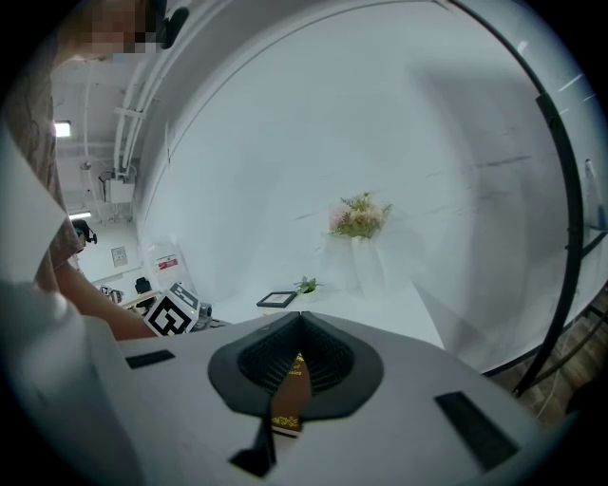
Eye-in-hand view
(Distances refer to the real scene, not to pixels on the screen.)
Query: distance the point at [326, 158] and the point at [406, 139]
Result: 27.9 cm
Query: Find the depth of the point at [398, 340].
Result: 6.3 cm
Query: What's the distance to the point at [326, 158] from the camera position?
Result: 46.7 cm
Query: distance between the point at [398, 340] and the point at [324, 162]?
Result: 53.1 cm
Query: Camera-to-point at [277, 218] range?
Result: 59.4 cm
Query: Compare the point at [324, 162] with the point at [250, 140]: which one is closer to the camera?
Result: the point at [324, 162]
